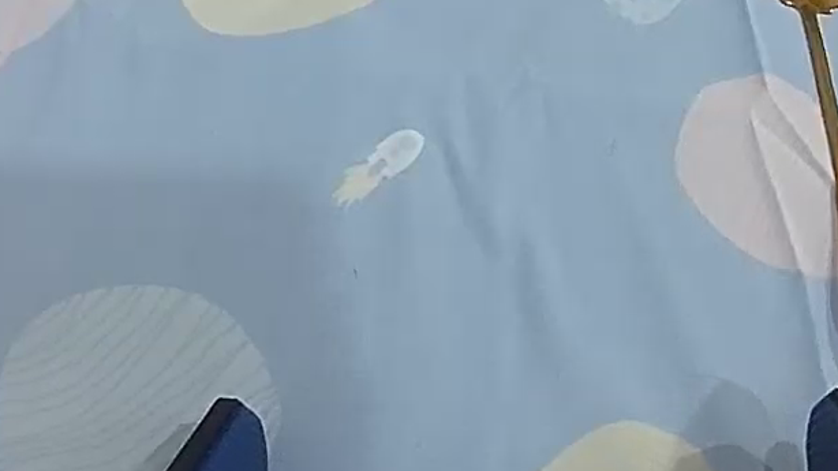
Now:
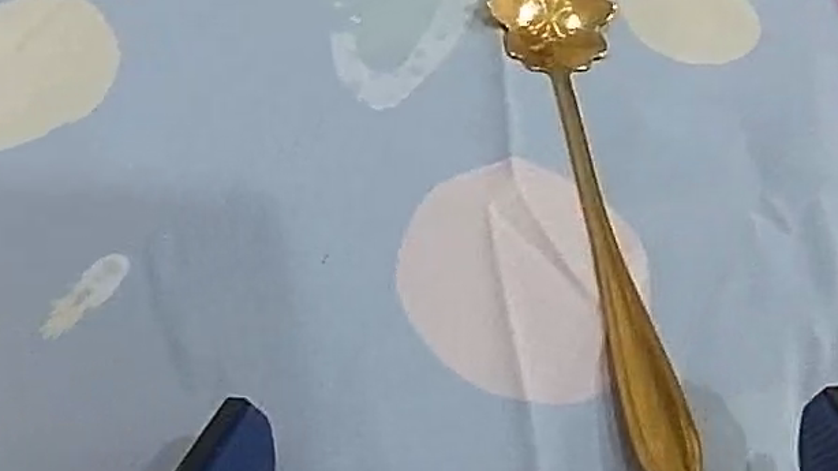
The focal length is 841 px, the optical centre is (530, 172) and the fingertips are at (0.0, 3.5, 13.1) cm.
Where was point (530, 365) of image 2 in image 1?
[800, 245]
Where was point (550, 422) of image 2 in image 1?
[821, 295]
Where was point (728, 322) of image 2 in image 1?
out of view
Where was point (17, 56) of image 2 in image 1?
out of view
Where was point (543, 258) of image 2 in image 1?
[800, 159]
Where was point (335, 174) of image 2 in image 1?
[611, 75]
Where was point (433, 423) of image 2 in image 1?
[722, 291]
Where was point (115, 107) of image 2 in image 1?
[385, 5]
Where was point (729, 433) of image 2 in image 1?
out of view
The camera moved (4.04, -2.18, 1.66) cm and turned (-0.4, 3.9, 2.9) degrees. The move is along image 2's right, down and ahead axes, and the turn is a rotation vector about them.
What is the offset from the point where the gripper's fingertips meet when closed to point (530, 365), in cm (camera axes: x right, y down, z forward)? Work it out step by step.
Same point in image 1: (800, 245)
Lens distortion: small
Corrected for the turn = (800, 245) rotated by (0.4, -3.9, -2.9) degrees = (741, 226)
Disparity in x = 741 - 530 = 211 px
Pixels from centre = 741 - 530 = 211 px
Depth = (focal length * move right - pixels from centre * move ahead) / disparity = (841 * 4.04 - 211 * 1.66) / 211 = (3397.64 - 350.26) / 211 = 3047.38 / 211 = 14.4 cm
Right of the camera = (x - centre x) * depth / focal length = (530 - 530) * 14.4 / 841 = 0.0 cm
Down from the camera = (y - centre y) * depth / focal length = (365 - 172) * 14.4 / 841 = 3.3 cm
Offset = (right, down, depth) - fingertips = (0.0, 3.3, 14.4) - (0.0, 3.5, 13.1) = (0.0, -0.2, 1.3) cm
Between the fingers? maybe
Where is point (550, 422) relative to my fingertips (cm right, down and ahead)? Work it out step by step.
Same point in image 1: (821, 295)
Lens distortion: small
Corrected for the turn = (821, 295) rotated by (0.4, -3.9, -2.9) degrees = (764, 273)
Disparity in x = 764 - 550 = 214 px
Pixels from centre = 764 - 530 = 234 px
Depth = (focal length * move right - pixels from centre * move ahead) / disparity = (841 * 4.04 - 234 * 1.66) / 214 = (3397.64 - 388.44) / 214 = 3009.2 / 214 = 14.1 cm
Right of the camera = (x - centre x) * depth / focal length = (550 - 530) * 14.1 / 841 = 0.3 cm
Down from the camera = (y - centre y) * depth / focal length = (422 - 172) * 14.1 / 841 = 4.2 cm
Offset = (right, down, depth) - fingertips = (0.3, 4.2, 14.1) - (0.0, 3.5, 13.1) = (0.3, 0.7, 1.0) cm
Between the fingers? maybe
